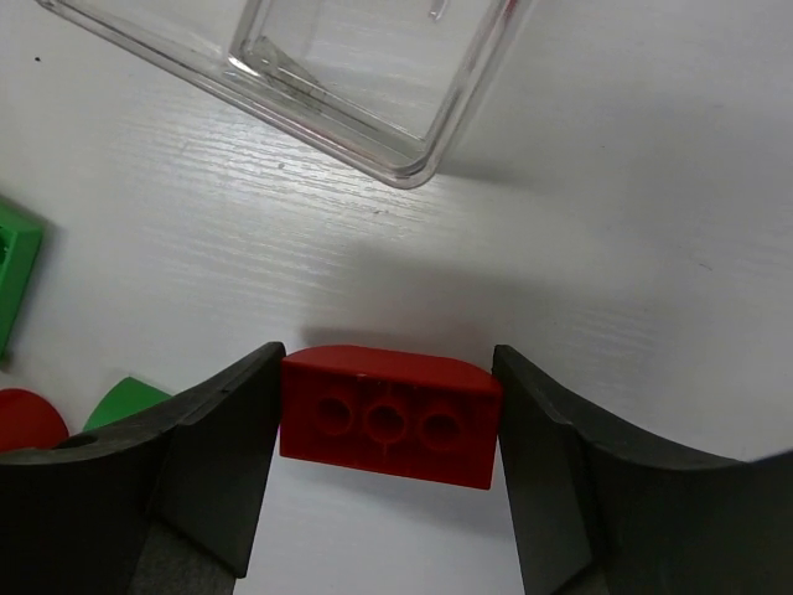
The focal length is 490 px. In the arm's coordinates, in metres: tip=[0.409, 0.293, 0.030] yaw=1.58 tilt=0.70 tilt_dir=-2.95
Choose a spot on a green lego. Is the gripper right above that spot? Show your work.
Green lego: at (20, 232)
Where the gripper would land: (388, 356)
Gap right in the image ≈ -0.119 m
Gap up in the image ≈ 0.037 m
Image right, in the arm's axes = (cos(yaw), sin(yaw)) = (cos(1.58), sin(1.58)) = (-0.009, 1.000)
Image up, in the arm's axes = (-sin(yaw), cos(yaw)) = (-1.000, -0.009)
Move = gap right × image right + gap up × image up = -0.119 × (-0.009, 1.000) + 0.037 × (-1.000, -0.009) = (-0.036, -0.119) m
Target = tip + move = (0.409, 0.293) + (-0.036, -0.119) = (0.373, 0.174) m
Distance to move = √((-0.036)² + (-0.119)²) = 0.124 m
Lined up (within 0.02 m)? 0.124 ≥ 0.02, so no
